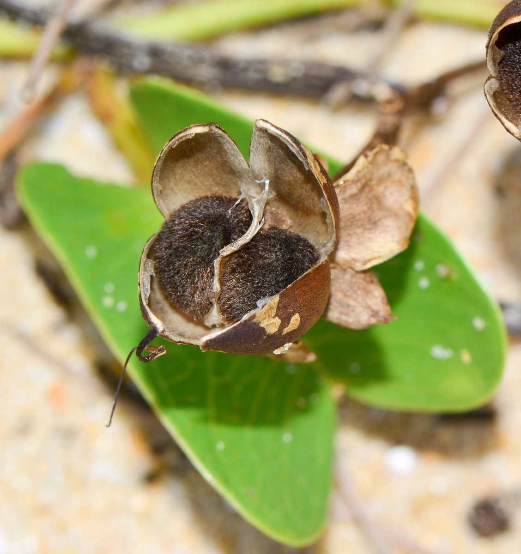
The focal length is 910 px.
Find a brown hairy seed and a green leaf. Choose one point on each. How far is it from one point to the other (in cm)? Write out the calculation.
Brown hairy seed: pixel (196, 249), depth ≈ 6.9 cm
Green leaf: pixel (186, 382), depth ≈ 8.8 cm
Offset in the image plane ≈ 1.3 cm
Depth offset = 8.8 − 6.9 = 1.9 cm
Distance = √(offset in the image plane² + depth offset²) = √(1.3² + 1.9²) = 2.3 cm
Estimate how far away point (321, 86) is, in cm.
12.0
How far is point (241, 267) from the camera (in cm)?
6.8
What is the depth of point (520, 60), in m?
0.07
